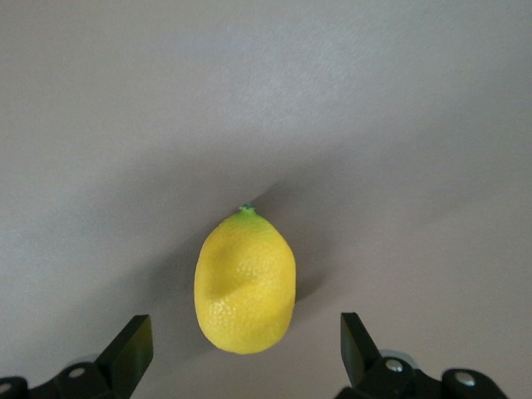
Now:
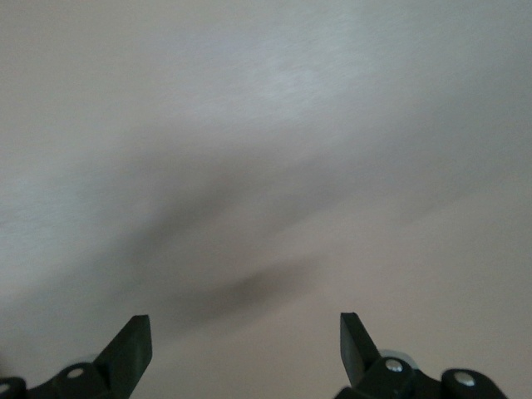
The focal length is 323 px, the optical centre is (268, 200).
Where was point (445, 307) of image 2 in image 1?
[273, 379]
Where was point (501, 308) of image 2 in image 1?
[338, 378]
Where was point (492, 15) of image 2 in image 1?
[262, 71]
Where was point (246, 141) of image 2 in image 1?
[15, 219]
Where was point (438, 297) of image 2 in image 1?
[262, 368]
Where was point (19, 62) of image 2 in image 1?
out of view
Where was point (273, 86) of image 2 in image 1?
[34, 162]
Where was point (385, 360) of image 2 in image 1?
on the gripper
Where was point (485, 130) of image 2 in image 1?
[279, 192]
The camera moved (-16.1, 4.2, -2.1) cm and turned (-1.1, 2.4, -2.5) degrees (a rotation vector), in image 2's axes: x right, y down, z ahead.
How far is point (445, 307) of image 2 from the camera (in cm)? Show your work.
In image 1: (273, 379)
Lens distortion: small
Without the rotation = (273, 379) rotated by (1.1, -2.4, 2.5) degrees = (252, 371)
Shift in x = 252 - 445 = -193 px
Pixels from centre = 252 - 268 = -16 px
Depth = (focal length * move right - pixels from centre * move ahead) / shift = (323 * (-16.1) - (-16) * (-2.1)) / (-193) = (-5200.3 - 33.6) / (-193) = -5233.9 / (-193) = 27.1 cm
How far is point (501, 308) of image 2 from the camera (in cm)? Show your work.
In image 1: (338, 378)
Lens distortion: small
Without the rotation = (338, 378) rotated by (1.1, -2.4, 2.5) degrees = (316, 371)
Shift in x = 316 - 501 = -185 px
Pixels from centre = 316 - 268 = 48 px
Depth = (focal length * move right - pixels from centre * move ahead) / shift = (323 * (-16.1) - 48 * (-2.1)) / (-185) = (-5200.3 - (-100.8)) / (-185) = -5099.5 / (-185) = 27.6 cm
